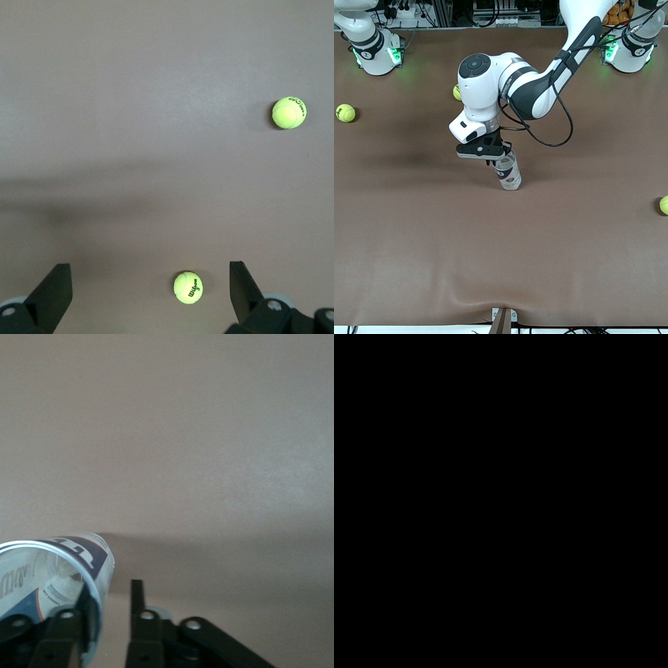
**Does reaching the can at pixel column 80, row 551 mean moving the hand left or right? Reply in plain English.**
The answer is left.

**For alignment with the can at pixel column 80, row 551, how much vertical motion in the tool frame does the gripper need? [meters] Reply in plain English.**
You need 0.035 meters up.

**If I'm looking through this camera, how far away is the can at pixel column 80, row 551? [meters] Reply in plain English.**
Its depth is about 0.157 meters.

